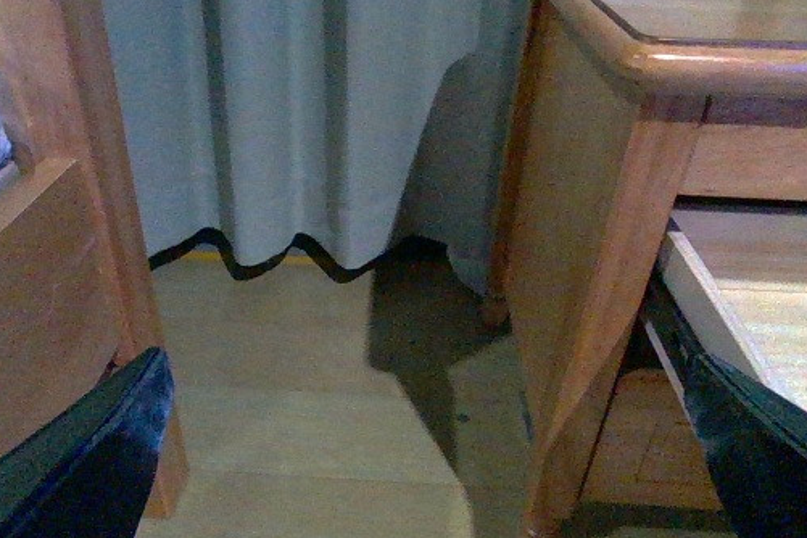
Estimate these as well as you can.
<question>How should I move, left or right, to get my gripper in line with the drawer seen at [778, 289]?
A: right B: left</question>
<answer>A</answer>
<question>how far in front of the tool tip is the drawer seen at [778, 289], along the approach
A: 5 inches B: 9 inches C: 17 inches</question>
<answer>B</answer>
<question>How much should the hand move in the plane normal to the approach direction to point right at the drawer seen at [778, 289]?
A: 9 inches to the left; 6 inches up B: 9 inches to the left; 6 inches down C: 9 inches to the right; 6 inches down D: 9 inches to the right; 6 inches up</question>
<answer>C</answer>
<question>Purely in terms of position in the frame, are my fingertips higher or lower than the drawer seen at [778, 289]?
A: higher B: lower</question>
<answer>B</answer>
